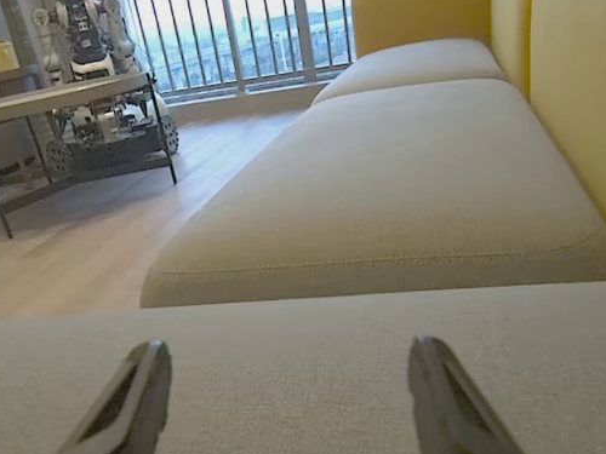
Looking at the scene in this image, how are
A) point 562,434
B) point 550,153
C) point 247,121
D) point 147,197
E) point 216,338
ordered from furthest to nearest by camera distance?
point 247,121
point 147,197
point 550,153
point 216,338
point 562,434

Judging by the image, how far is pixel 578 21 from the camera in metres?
0.892

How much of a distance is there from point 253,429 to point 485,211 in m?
0.448

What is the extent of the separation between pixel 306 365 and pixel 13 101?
206.9 centimetres

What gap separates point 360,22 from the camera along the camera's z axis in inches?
104.95

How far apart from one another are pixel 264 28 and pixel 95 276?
2.458 m

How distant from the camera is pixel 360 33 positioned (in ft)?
8.792

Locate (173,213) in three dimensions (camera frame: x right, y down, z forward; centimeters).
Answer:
(-44.0, -4.3, 204.7)

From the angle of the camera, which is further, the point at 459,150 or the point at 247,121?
the point at 247,121

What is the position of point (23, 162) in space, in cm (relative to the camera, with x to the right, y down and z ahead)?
(-126.5, -29.0, 269.2)

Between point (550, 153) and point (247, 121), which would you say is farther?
point (247, 121)

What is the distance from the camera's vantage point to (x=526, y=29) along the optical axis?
1.549 m

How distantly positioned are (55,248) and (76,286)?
0.378 meters

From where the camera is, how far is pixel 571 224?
0.646 m

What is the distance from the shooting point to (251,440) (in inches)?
12.59

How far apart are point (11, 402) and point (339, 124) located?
3.062 ft

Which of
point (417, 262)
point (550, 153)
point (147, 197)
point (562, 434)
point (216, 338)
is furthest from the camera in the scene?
point (147, 197)

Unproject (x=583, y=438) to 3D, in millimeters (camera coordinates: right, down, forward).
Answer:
(133, 101, 284)

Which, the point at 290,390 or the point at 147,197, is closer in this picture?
the point at 290,390

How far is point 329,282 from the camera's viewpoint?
68.6 centimetres

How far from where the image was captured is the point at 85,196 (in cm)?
249.4

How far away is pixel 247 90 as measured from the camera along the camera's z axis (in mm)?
3781

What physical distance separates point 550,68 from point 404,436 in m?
1.017
